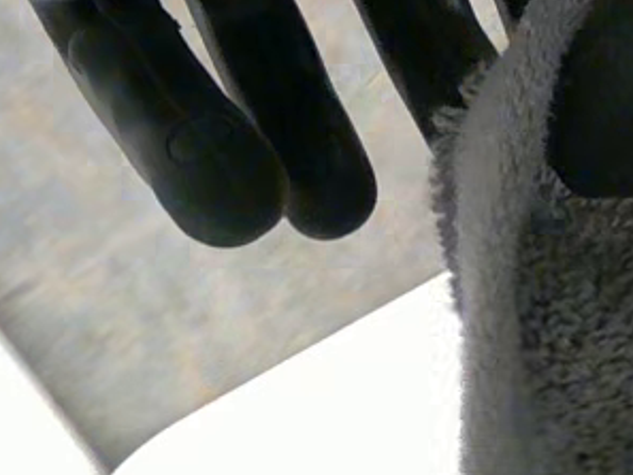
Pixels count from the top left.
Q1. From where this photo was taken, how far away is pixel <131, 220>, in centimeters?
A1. The depth is 59.7 cm.

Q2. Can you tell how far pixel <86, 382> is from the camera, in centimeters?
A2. I'd say 62.6 cm.

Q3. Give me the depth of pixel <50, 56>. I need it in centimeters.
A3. Its depth is about 57.3 cm.

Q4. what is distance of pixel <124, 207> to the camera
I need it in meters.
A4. It's roughly 0.595 m from the lens.

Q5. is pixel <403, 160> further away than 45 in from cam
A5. nope

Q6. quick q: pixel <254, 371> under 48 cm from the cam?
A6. nope

